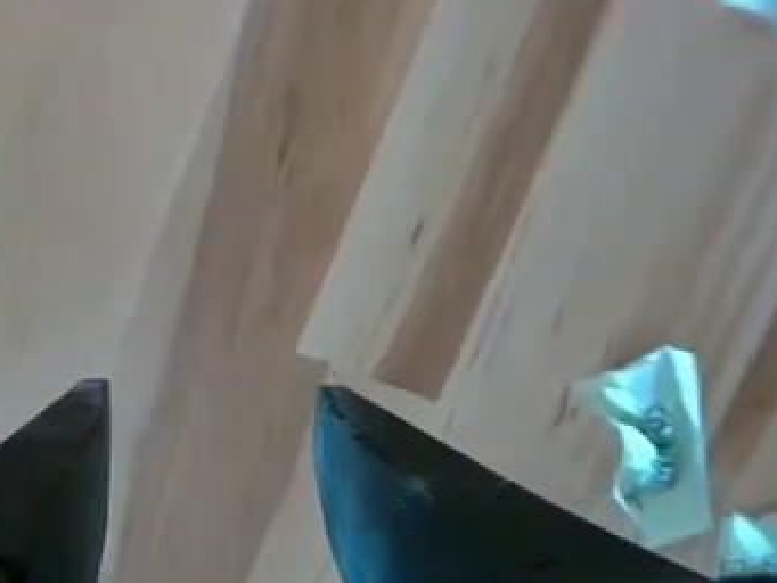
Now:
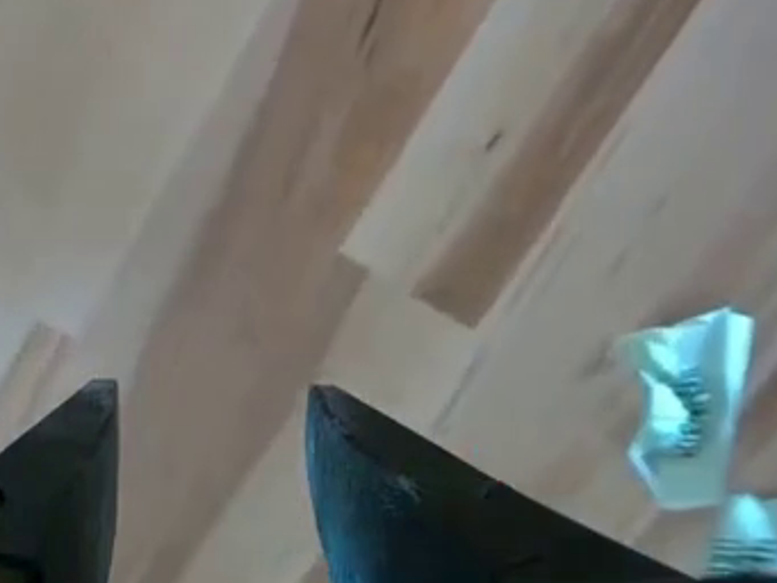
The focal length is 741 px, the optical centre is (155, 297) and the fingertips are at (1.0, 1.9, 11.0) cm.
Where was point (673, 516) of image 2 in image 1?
[669, 547]
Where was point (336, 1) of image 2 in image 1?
[251, 133]
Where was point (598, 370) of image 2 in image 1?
[563, 419]
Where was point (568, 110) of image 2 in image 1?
[482, 191]
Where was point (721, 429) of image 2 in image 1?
[693, 456]
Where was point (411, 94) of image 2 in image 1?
[335, 200]
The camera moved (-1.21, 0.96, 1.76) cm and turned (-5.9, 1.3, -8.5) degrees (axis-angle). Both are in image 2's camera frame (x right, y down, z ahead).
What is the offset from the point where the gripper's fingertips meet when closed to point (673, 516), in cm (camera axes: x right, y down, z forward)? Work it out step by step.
Match in image 1: (669, 547)
Lens distortion: small
Corrected for the turn = (669, 547) rotated by (5.9, -1.3, 8.5) degrees = (593, 530)
Shift in x = 593 - 673 = -80 px
Pixels from centre = 593 - 155 = 438 px
Depth = (focal length × move right - pixels from centre × move ahead) / shift = (741 × (-1.21) - 438 × 1.76) / (-80) = (-896.61 - 770.88) / (-80) = -1667.49 / (-80) = 20.8 cm
Right of the camera ≈ 14.7 cm
Down from the camera ≈ 6.3 cm
From the fingertips = (right, down, depth) - fingertips = (14.7, 6.3, 20.8) - (1.0, 1.9, 11.0) = (13.7, 4.4, 9.8) cm
Between the fingers? no
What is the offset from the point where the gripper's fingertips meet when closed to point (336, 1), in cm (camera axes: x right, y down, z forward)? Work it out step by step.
Match in image 1: (251, 133)
Lens distortion: small
Corrected for the turn = (251, 133) rotated by (5.9, -1.3, 8.5) degrees = (266, 67)
Shift in x = 266 - 336 = -70 px
Pixels from centre = 266 - 155 = 111 px
Depth = (focal length × move right - pixels from centre × move ahead) / shift = (741 × (-1.21) - 111 × 1.76) / (-70) = (-896.61 - 195.36) / (-70) = -1091.97 / (-70) = 15.6 cm
Right of the camera = (x - centre x) × depth / focal length = (336 - 155) × 15.6 / 741 = 3.8 cm
Down from the camera = (y - centre y) × depth / focal length = (1 - 297) × 15.6 / 741 = -6.2 cm
From the fingertips = (right, down, depth) - fingertips = (3.8, -6.2, 15.6) - (1.0, 1.9, 11.0) = (2.8, -8.1, 4.6) cm
Between the fingers? no
